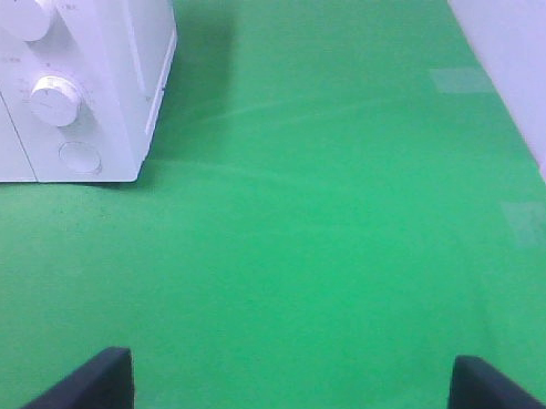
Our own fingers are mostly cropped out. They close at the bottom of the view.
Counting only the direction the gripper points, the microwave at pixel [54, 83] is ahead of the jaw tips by 0.35 m.
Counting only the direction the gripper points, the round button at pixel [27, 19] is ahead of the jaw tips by 0.32 m.
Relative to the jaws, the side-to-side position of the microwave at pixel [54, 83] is 0.18 m left.
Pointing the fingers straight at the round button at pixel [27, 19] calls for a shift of 0.18 m left and 0.08 m up.
